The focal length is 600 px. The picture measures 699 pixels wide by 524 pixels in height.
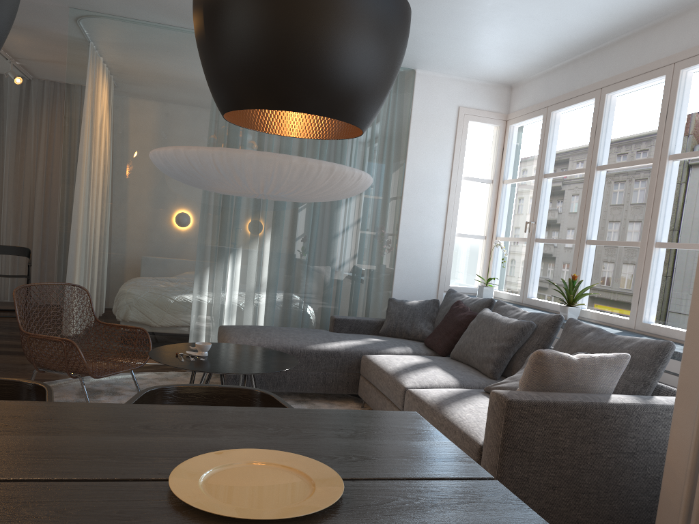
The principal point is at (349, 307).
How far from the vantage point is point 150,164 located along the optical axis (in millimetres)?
4962

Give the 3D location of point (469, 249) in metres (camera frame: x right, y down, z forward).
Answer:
(6.59, -3.17, 33.01)

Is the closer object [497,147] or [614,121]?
[497,147]

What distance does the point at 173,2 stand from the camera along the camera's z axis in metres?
4.36

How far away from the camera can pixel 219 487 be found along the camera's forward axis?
1.22 metres

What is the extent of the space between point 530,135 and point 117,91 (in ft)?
91.7

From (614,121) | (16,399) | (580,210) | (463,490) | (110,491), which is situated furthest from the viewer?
(614,121)

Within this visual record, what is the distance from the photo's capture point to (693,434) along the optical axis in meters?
2.14

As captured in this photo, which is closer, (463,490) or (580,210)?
(463,490)

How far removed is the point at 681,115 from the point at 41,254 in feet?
109

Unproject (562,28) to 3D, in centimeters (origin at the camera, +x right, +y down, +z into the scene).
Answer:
(146, -191, 413)

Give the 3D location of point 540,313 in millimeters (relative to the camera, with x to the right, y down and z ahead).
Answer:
(1248, 40, 3948)

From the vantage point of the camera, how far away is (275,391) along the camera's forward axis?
4.29 meters

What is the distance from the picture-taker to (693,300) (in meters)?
2.23

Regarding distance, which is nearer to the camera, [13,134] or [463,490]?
[463,490]

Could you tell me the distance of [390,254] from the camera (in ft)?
18.3

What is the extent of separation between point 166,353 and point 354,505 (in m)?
2.46

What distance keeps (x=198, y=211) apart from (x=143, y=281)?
75 cm

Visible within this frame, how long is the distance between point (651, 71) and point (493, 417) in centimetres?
276

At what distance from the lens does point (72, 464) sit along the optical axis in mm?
1264

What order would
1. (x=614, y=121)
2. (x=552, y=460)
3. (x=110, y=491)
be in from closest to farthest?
(x=110, y=491) < (x=552, y=460) < (x=614, y=121)

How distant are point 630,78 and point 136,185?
12.4ft

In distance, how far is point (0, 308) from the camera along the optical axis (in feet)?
23.9
